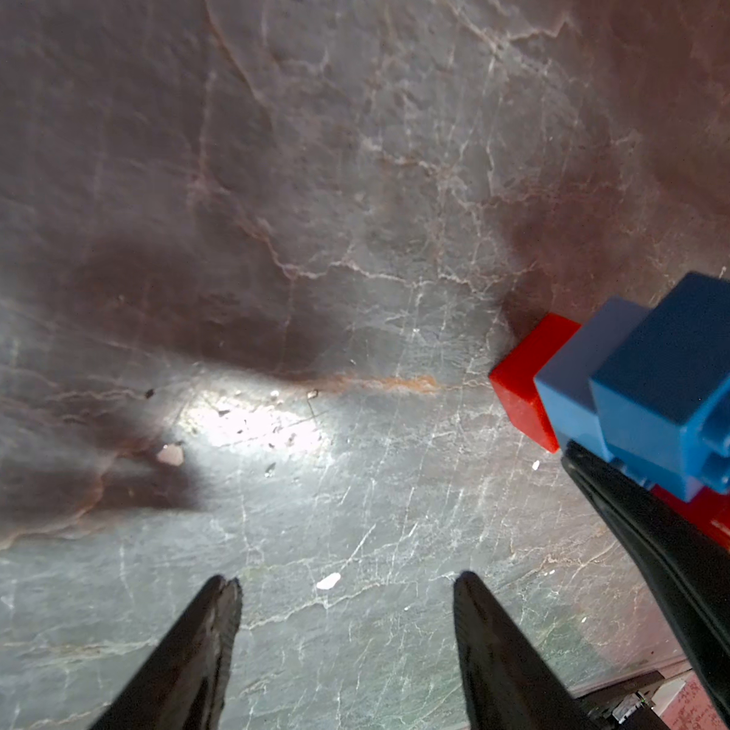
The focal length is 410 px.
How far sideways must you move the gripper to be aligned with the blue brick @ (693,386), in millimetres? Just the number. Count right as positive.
+65
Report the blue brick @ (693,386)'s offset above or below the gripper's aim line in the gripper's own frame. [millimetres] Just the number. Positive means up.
+50
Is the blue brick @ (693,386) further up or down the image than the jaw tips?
up
